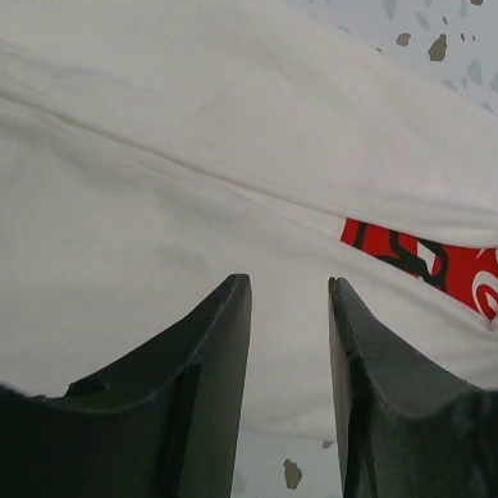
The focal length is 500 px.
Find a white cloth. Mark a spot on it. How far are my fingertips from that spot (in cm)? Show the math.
Where the fingertips would meet: at (287, 285), depth ≈ 14.8 cm
White cloth: at (151, 131), depth ≈ 26.6 cm
Forward = object depth − fingertip depth = 26.6 − 14.8 = 11.8 cm
Right of the fingertips ≈ -7.9 cm
Down from the fingertips ≈ -6.3 cm
Distance = √(forward² + right² + down²) = √(11.8² + (-7.9)² + (-6.3)²) = 15.5 cm
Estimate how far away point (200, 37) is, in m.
0.281
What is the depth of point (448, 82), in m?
0.369
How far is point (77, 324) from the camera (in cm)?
24.6
